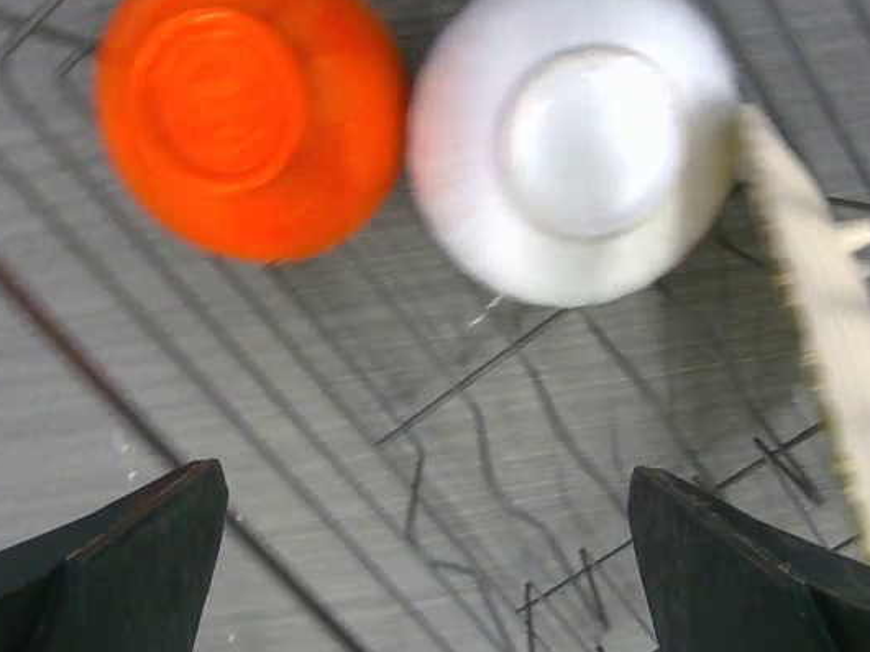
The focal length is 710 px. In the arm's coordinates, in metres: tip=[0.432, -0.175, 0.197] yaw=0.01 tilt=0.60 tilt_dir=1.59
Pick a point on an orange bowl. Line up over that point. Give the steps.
Orange bowl: pixel (250, 81)
Spot straight below the gripper: (429, 325)
Error right in the image: about -0.053 m
Error up in the image: about 0.090 m
Image right, in the arm's axes = (cos(yaw), sin(yaw)) = (cos(0.01), sin(0.01)) = (1.000, 0.010)
Image up, in the arm's axes = (-sin(yaw), cos(yaw)) = (-0.010, 1.000)
Move = error right * image right + error up * image up = -0.053 * (1.000, 0.010) + 0.090 * (-0.010, 1.000) = (-0.054, 0.089) m
Goal = tip + move = (0.432, -0.175) + (-0.054, 0.089) = (0.378, -0.086) m
Distance to move = sqrt((-0.054)^2 + 0.089^2) = 0.104 m
Already lined up (within 0.02 m)? 0.104 >= 0.02, so no
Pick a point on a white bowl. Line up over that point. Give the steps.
White bowl: pixel (573, 92)
Spot straight below the gripper: (429, 325)
Error right in the image: about 0.042 m
Error up in the image: about 0.086 m
Image right, in the arm's axes = (cos(yaw), sin(yaw)) = (cos(0.01), sin(0.01)) = (1.000, 0.010)
Image up, in the arm's axes = (-sin(yaw), cos(yaw)) = (-0.010, 1.000)
Move = error right * image right + error up * image up = 0.042 * (1.000, 0.010) + 0.086 * (-0.010, 1.000) = (0.041, 0.086) m
Goal = tip + move = (0.432, -0.175) + (0.041, 0.086) = (0.473, -0.089) m
Distance to move = sqrt(0.041^2 + 0.086^2) = 0.095 m
Already lined up (within 0.02 m)? 0.095 >= 0.02, so no
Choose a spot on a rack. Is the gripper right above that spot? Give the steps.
Rack: pixel (478, 409)
Spot straight below the gripper: (429, 325)
Error right in the image: about 0.023 m
Error up in the image: about -0.039 m
Image right, in the arm's axes = (cos(yaw), sin(yaw)) = (cos(0.01), sin(0.01)) = (1.000, 0.010)
Image up, in the arm's axes = (-sin(yaw), cos(yaw)) = (-0.010, 1.000)
Move = error right * image right + error up * image up = 0.023 * (1.000, 0.010) + (-0.039) * (-0.010, 1.000) = (0.023, -0.039) m
Goal = tip + move = (0.432, -0.175) + (0.023, -0.039) = (0.455, -0.214) m
Distance to move = sqrt(0.023^2 + (-0.039)^2) = 0.045 m
Lined up (within 0.02 m)? 0.045 >= 0.02, so no
